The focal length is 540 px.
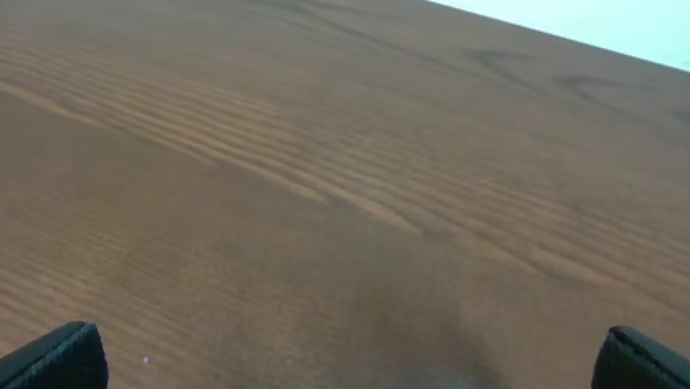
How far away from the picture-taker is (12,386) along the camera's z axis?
0.073 metres

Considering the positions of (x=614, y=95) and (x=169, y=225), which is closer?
(x=169, y=225)

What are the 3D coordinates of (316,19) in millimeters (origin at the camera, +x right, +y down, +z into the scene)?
(-28, -174, 522)

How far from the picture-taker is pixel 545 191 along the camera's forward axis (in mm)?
377

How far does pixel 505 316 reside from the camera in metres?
0.294

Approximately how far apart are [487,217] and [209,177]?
7.06 inches

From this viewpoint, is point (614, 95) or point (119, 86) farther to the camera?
point (614, 95)

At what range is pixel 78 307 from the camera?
263 millimetres

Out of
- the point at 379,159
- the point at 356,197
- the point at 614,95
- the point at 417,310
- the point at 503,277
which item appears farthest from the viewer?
the point at 614,95

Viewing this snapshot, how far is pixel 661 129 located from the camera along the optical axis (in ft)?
1.510

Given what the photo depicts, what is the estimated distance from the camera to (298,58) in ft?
1.512

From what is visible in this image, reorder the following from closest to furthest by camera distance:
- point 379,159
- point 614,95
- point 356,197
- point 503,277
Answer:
point 503,277 → point 356,197 → point 379,159 → point 614,95

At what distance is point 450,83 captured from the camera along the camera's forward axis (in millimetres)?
466

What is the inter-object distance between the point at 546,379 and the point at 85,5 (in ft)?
1.555

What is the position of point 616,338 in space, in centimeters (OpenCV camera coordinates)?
(4.6, 2.4, 9.1)

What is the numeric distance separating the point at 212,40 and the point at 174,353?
11.67 inches

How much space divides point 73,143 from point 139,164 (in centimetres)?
4.8

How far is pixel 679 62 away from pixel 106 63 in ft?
1.899

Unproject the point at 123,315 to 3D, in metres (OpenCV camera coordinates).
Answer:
(-0.107, 0.058, 0.263)

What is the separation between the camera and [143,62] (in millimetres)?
423

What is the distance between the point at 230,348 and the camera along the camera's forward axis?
0.259 m

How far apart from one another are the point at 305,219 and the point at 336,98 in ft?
0.444
